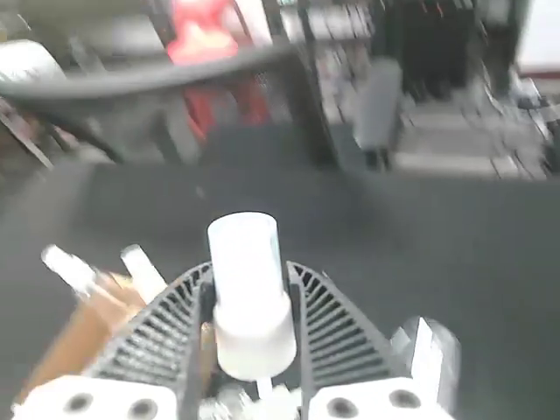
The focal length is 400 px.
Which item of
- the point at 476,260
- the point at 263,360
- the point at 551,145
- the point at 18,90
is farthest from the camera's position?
the point at 551,145

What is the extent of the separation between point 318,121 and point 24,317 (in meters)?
0.46

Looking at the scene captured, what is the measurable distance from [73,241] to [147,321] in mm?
566

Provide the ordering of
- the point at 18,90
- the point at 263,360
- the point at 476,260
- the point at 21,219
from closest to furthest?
the point at 263,360
the point at 476,260
the point at 18,90
the point at 21,219

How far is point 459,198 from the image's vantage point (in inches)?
17.79

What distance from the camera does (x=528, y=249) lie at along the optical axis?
390mm

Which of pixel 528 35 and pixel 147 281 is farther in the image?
pixel 528 35

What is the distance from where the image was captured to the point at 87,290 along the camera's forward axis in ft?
1.36

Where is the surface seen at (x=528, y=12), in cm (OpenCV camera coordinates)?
(92.6, -70.3, 144.3)

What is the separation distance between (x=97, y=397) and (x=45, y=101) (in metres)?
0.54

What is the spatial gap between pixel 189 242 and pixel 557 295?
40.5 cm

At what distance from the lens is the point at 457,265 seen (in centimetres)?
40.0

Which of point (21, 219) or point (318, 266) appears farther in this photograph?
point (21, 219)

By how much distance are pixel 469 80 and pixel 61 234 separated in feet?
5.34

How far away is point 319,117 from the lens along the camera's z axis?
499 mm

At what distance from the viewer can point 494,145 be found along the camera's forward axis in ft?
4.58

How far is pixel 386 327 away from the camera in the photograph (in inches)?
14.98

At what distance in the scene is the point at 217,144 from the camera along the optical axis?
1.988ft

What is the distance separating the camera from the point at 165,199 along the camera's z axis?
594mm

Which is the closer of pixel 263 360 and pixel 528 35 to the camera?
pixel 263 360

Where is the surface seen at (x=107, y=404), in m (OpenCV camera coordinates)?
(-0.031, 0.036, 0.073)

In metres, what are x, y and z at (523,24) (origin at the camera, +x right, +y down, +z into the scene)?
(0.927, -0.674, 1.474)

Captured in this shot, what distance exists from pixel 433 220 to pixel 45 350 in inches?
19.06
